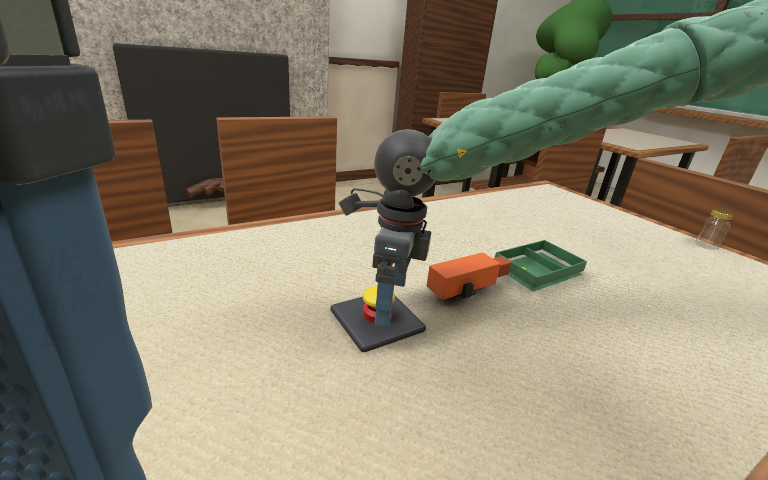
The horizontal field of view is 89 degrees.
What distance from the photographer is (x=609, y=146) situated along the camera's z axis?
227.9 cm

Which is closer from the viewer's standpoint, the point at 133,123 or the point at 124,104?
the point at 133,123

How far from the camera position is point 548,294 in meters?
0.753

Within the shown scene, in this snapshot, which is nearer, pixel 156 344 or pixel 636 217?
pixel 156 344

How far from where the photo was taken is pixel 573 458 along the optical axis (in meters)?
0.444

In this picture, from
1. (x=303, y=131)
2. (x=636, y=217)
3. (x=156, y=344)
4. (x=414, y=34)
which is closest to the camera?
(x=156, y=344)

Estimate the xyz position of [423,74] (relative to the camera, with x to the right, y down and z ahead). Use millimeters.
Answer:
(322, -1351, 3173)

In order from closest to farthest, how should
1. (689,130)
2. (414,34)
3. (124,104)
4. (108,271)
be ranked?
(108,271), (124,104), (414,34), (689,130)

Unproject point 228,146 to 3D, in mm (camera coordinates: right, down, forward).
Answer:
(-560, -337, 1400)

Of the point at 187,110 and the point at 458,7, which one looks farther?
the point at 458,7

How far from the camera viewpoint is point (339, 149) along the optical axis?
11.510ft

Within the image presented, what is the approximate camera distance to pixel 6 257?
0.042 meters

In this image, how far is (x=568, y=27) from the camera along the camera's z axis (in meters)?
3.218

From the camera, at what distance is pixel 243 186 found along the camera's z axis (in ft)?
4.881

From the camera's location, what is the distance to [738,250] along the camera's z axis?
103.1cm

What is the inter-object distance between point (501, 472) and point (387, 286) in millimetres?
246

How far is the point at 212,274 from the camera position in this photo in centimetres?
72.4

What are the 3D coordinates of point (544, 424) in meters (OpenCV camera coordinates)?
(0.199, 0.229, 0.482)

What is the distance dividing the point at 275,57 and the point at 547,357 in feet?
8.978

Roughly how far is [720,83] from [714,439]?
0.425 meters

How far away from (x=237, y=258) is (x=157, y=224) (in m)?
0.776

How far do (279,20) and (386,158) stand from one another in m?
2.677

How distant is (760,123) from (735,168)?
135.4 centimetres
